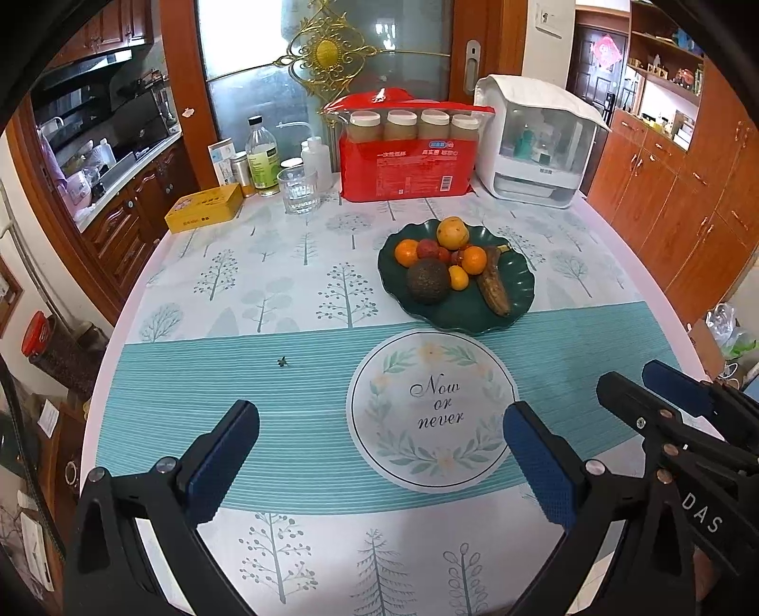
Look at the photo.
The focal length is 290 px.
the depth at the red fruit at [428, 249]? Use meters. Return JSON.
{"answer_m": 0.40}
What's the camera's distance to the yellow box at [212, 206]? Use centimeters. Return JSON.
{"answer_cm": 53}
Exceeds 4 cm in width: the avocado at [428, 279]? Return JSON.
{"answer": true}
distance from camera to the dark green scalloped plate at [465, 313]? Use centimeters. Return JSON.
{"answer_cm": 39}
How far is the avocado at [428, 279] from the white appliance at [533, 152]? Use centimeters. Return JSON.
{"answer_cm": 45}
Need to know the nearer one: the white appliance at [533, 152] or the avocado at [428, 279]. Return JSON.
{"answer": "avocado"}
